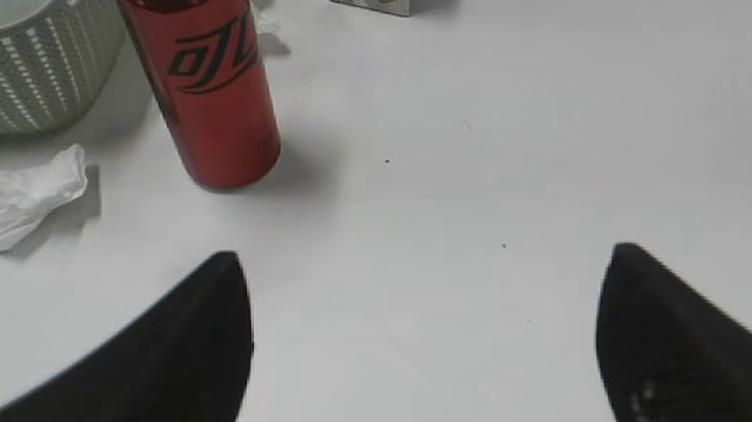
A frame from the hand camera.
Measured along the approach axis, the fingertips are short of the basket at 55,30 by 10.3 inches.
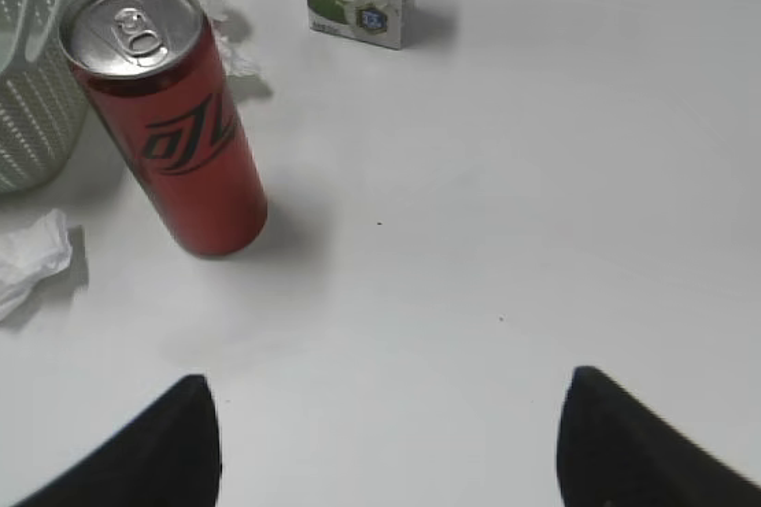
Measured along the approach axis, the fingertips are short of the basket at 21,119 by 9.5 inches.
